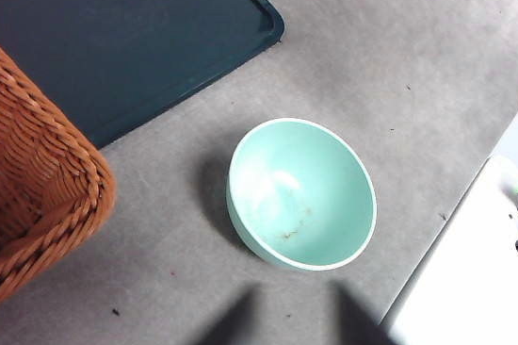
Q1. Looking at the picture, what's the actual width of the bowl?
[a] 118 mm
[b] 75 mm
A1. a

